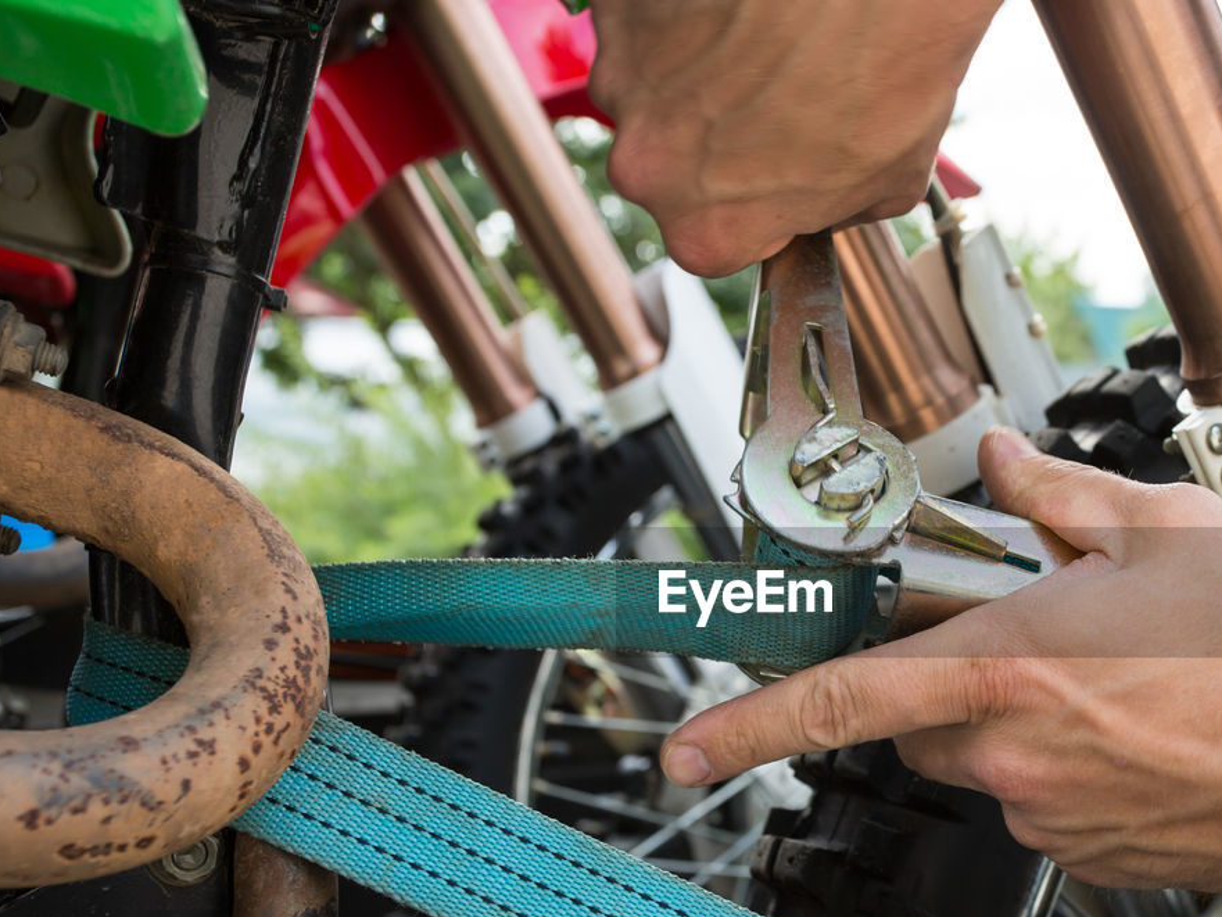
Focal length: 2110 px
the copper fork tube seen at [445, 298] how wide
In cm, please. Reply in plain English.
Around 4.6 cm, I'd say.
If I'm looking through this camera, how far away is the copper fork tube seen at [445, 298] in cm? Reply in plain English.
Somewhere near 145.2 cm.
